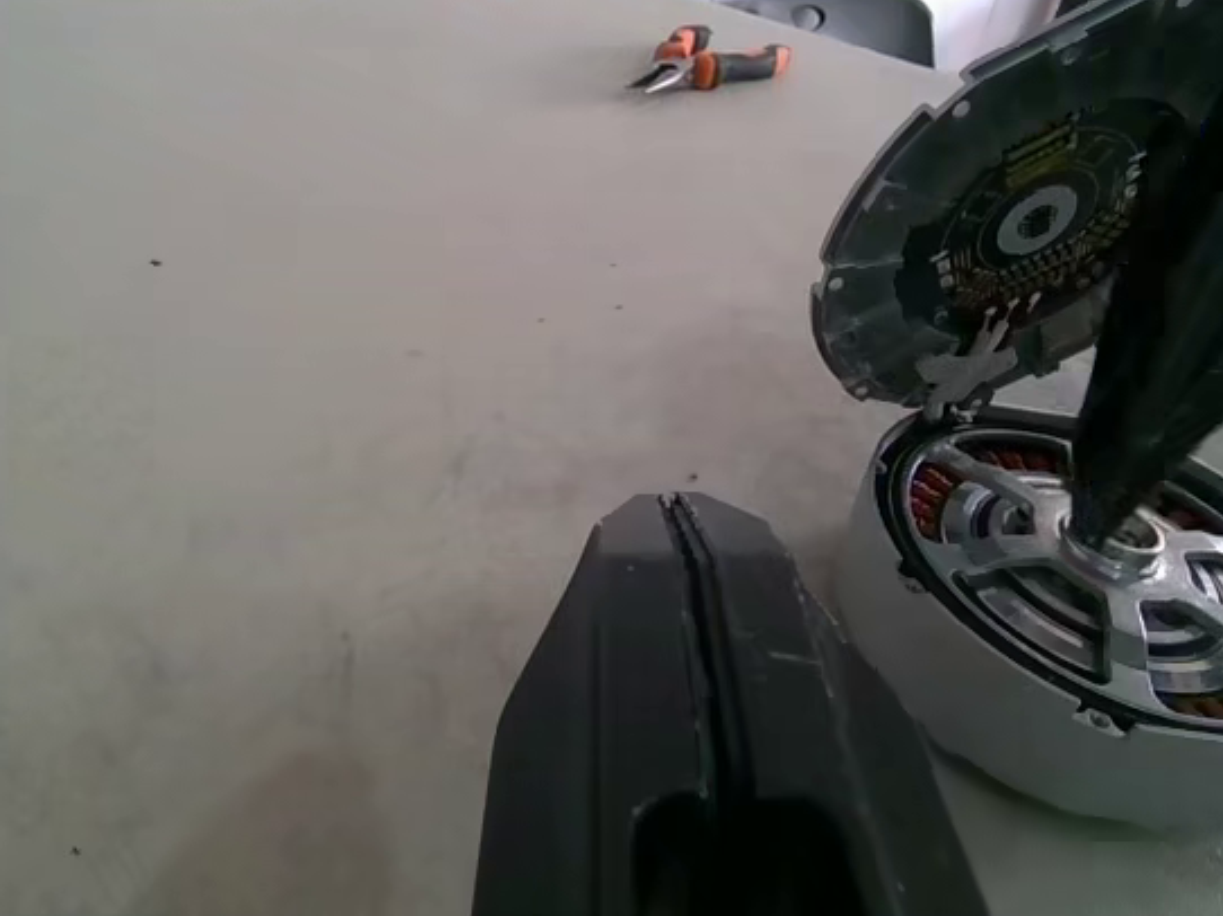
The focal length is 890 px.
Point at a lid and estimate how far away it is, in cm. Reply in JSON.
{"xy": [975, 251], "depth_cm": 14.6}
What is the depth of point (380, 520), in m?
0.194
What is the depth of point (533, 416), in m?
0.230
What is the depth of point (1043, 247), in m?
0.146
